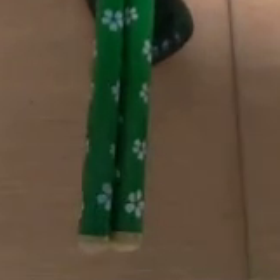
<question>Distance of the chopsticks located at column 122, row 79 from the lens? Report lengths in inches. A rough figure will do.</question>
<answer>5 inches</answer>
<question>Would the surface at column 277, row 131 be more than 2 inches from the camera in this shot?
[a] No
[b] Yes</question>
<answer>b</answer>
<question>Depth reading at the surface at column 129, row 6?
[a] 5 inches
[b] 10 inches</question>
<answer>a</answer>
<question>From this vantage point, how far off is the surface at column 16, row 35?
[a] 2 inches
[b] 6 inches
[c] 4 inches</question>
<answer>b</answer>
<question>What's the camera's distance to the surface at column 160, row 237?
[a] 2 inches
[b] 1 inch
[c] 5 inches</question>
<answer>c</answer>
<question>So how far is the surface at column 178, row 124 from the chopsticks located at column 122, row 79? Report lengths in inches. A rough figure will do.</question>
<answer>1 inch</answer>
